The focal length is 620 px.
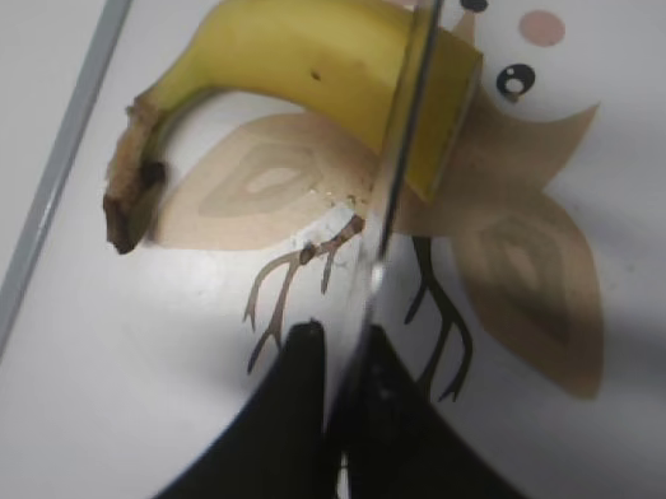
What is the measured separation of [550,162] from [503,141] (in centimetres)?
1.5

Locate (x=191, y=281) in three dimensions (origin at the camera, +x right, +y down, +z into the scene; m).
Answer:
(-0.044, 0.010, 0.195)

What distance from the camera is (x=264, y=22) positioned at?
161 millimetres

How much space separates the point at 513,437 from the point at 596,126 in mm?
94

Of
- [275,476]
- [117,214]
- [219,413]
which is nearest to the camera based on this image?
[275,476]

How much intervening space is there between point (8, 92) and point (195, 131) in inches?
2.56

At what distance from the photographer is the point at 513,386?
18.8 centimetres

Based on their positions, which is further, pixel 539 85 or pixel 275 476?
pixel 539 85

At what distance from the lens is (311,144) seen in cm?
18.9

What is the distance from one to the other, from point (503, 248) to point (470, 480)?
4.78 inches

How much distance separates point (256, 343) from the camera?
0.636 ft

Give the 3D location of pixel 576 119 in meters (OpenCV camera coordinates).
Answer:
(0.072, -0.039, 0.184)

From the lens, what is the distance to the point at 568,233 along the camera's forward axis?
0.185 metres

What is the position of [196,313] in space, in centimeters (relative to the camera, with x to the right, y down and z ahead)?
(-4.2, 2.0, 19.5)

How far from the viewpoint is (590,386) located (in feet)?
0.613

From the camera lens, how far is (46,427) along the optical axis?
201 mm

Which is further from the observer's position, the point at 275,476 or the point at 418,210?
the point at 418,210

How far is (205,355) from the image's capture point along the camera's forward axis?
19.5cm

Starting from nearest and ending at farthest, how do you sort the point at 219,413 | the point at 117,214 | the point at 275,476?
the point at 275,476
the point at 117,214
the point at 219,413

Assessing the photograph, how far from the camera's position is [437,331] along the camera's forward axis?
189 mm

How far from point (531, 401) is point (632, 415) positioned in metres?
0.028

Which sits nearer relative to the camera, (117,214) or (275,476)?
(275,476)

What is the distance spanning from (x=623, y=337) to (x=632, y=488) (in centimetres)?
4.3
